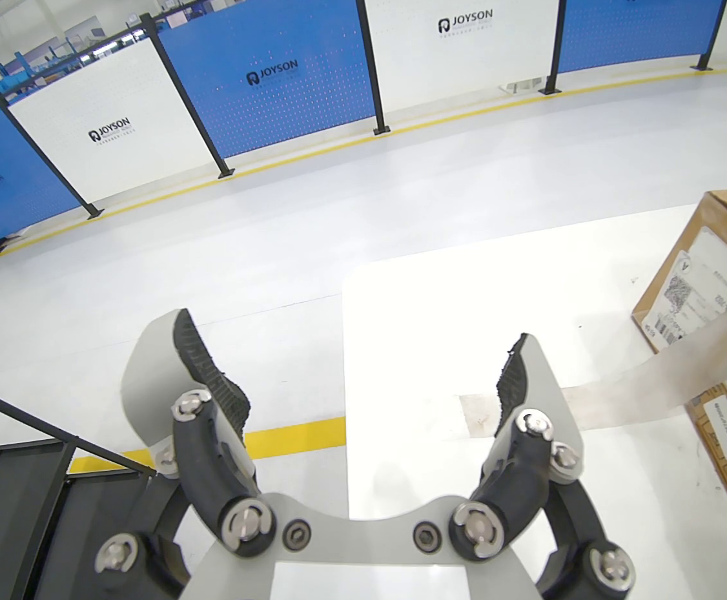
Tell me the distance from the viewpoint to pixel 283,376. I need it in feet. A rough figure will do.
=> Roughly 4ft.
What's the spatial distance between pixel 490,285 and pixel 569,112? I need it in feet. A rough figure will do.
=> Roughly 9ft.
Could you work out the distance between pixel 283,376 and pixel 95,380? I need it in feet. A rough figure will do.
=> Roughly 3ft.
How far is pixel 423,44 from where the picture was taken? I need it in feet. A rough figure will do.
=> Roughly 8ft.
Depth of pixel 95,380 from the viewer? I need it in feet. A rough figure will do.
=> Roughly 5ft.
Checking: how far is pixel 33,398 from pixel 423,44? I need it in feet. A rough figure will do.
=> Roughly 11ft.
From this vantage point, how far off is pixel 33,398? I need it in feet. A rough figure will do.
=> Roughly 5ft.
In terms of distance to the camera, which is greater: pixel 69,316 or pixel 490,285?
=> Pixel 69,316.
